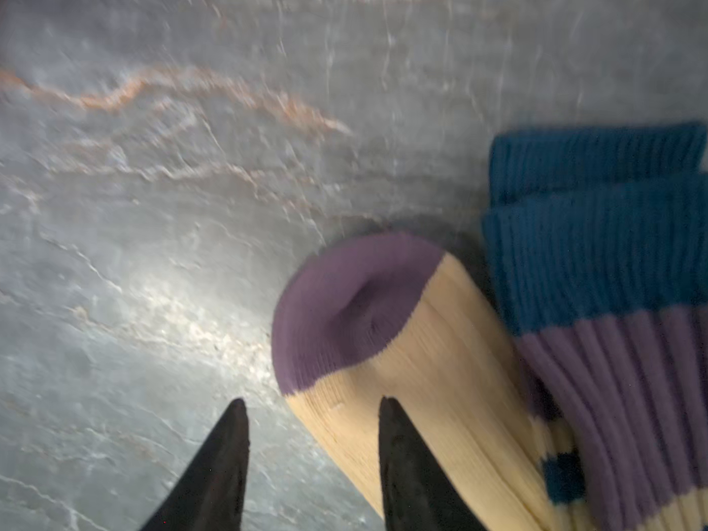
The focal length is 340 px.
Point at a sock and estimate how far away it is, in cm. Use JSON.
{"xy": [387, 325], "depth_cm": 12.6}
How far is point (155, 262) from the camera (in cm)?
15.2
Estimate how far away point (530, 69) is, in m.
0.13
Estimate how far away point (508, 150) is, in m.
0.12
